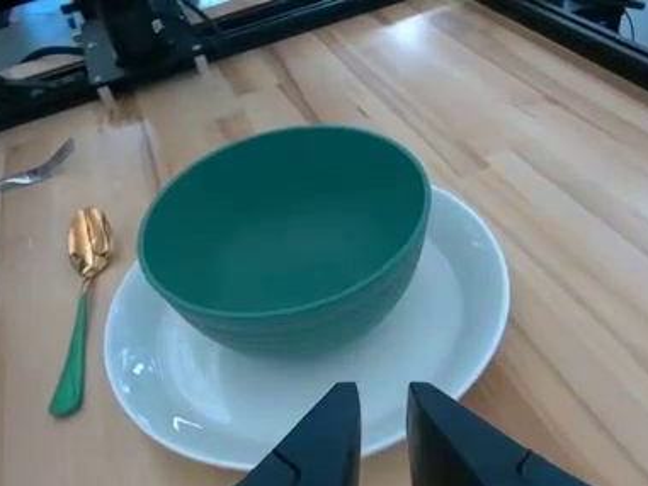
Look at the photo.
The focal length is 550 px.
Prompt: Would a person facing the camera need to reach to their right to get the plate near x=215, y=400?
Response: Yes.

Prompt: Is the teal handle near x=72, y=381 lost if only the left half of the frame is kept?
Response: No.

